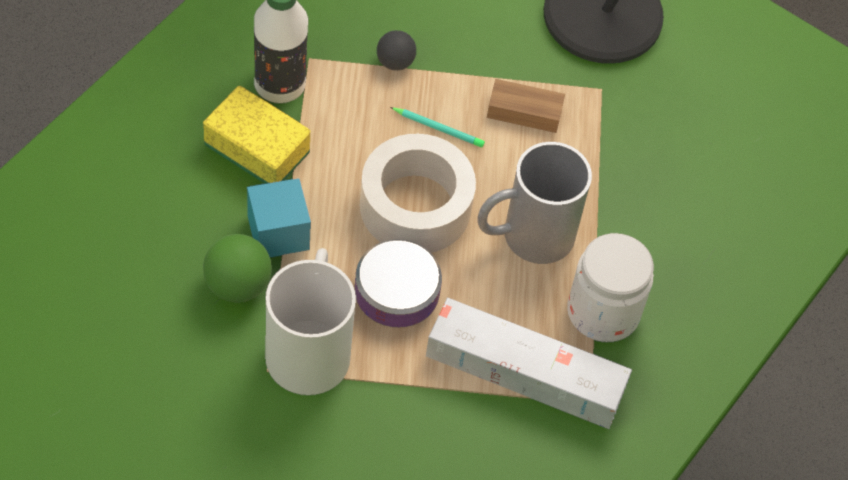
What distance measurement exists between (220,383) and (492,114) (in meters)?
0.420

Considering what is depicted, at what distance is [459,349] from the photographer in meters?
1.848

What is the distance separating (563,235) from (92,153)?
0.491 m

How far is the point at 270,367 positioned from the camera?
1.851 meters

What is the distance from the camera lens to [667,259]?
1.969 m

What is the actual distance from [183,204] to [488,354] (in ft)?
1.172

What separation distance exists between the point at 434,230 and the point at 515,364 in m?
0.165

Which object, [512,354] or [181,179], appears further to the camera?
[181,179]

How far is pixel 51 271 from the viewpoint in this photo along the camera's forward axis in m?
1.909

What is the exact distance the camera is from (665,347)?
1914 millimetres

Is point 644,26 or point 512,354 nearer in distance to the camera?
point 512,354

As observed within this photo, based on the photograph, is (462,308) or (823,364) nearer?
(462,308)

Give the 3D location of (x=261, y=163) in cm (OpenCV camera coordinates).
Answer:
(-16.4, -7.7, 195.0)

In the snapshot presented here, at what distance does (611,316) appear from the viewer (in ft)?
6.103

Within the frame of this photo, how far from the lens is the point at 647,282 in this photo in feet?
6.033

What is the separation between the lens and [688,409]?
1879mm

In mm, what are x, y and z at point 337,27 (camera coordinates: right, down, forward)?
(-94, -230, 2095)
